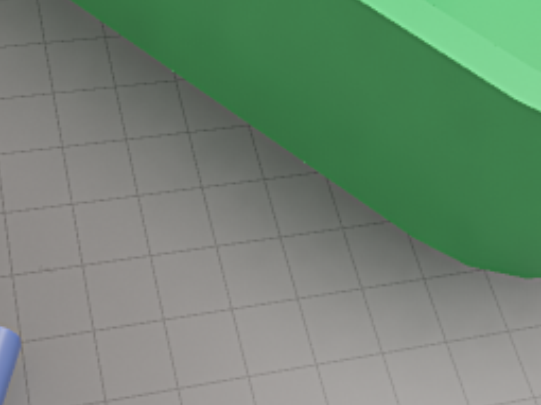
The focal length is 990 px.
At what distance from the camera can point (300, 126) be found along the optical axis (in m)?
0.20

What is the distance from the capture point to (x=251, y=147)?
0.694 feet

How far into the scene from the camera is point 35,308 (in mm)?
185

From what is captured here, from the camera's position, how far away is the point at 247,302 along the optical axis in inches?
7.67
